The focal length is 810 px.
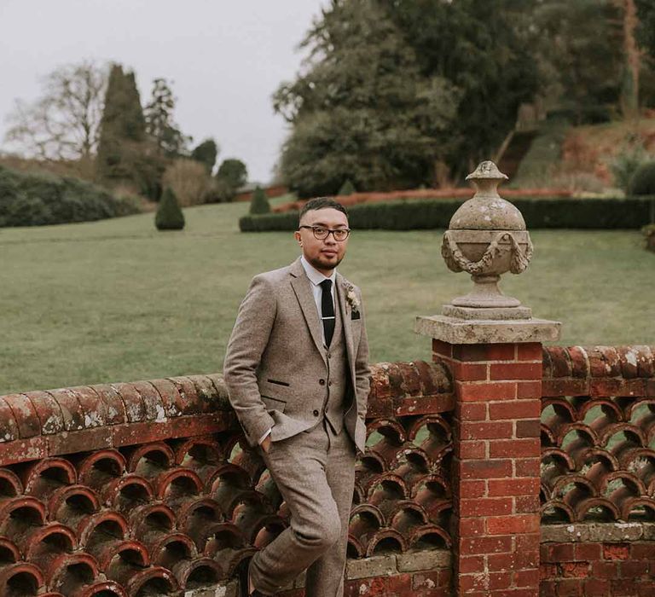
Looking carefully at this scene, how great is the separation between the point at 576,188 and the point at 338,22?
50.4 feet

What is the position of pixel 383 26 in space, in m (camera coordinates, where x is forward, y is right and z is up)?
(38.72, 2.68, 13.06)

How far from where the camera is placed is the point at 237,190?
4897 cm

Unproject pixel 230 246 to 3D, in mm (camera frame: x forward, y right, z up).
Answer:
(23125, -2771, 1477)

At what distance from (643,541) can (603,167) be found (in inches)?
1389

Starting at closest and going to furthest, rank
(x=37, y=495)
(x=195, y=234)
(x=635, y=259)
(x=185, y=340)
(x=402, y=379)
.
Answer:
(x=37, y=495) → (x=402, y=379) → (x=185, y=340) → (x=635, y=259) → (x=195, y=234)

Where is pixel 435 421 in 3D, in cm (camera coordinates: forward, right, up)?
(387, 52, -59)

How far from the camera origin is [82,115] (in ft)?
151

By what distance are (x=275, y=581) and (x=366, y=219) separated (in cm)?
2409

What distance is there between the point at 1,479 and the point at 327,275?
4.80 ft

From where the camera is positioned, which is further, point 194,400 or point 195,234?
point 195,234

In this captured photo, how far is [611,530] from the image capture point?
409 cm

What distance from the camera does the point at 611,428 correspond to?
159 inches

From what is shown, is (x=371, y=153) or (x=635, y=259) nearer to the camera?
(x=635, y=259)

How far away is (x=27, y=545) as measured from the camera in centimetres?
289

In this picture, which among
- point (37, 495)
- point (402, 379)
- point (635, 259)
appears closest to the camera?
point (37, 495)

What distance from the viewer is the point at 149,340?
436 inches

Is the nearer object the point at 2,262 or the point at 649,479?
the point at 649,479

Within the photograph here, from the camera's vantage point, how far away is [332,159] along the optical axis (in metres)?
37.5

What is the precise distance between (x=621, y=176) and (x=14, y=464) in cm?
2783

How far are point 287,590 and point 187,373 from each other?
5.55m

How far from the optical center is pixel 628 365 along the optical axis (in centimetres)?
407

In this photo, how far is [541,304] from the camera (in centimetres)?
1378
